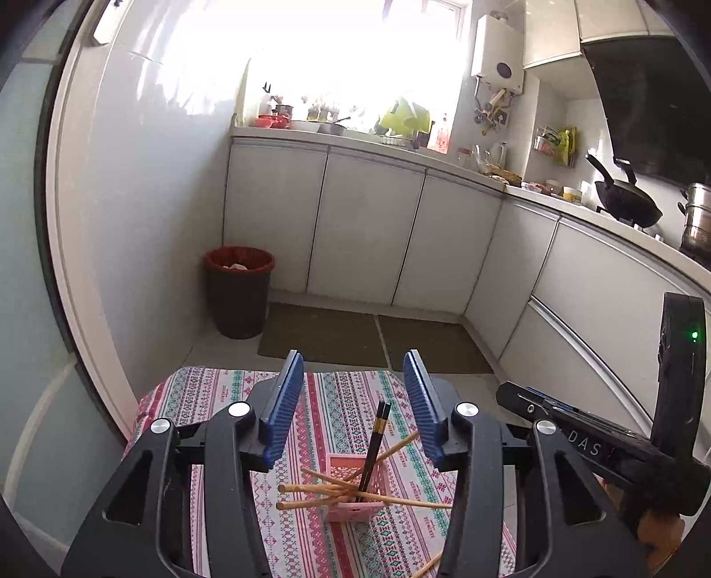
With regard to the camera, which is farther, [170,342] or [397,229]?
[397,229]

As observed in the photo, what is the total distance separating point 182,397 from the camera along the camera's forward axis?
1.327 feet

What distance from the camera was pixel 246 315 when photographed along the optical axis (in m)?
0.94

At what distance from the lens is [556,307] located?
727mm

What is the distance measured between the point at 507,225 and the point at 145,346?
1348 millimetres

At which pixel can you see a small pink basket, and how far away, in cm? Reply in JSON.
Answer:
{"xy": [351, 511], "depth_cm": 25.5}

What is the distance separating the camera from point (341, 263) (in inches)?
45.36

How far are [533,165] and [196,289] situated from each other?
1.75 metres

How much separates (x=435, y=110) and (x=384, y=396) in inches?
64.07

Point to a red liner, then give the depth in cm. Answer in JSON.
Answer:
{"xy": [240, 257], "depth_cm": 101.7}

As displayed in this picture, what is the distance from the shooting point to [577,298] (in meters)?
0.64

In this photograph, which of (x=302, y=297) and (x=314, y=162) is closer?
(x=314, y=162)

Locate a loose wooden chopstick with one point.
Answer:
[429, 565]

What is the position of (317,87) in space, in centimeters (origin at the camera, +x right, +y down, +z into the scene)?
(-22.1, -119.0, 127.5)

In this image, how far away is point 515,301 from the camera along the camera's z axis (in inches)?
37.27

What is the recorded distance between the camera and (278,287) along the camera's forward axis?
3.873 ft

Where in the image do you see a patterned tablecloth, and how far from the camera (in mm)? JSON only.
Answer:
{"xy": [338, 414], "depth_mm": 462}

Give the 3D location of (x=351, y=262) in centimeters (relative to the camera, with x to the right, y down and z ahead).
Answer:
(-1.9, -12.0, 115.3)

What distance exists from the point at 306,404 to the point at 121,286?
0.46 metres

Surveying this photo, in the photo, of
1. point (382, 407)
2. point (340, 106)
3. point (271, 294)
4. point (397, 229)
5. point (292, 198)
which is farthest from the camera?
point (340, 106)

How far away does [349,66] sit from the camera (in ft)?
4.08
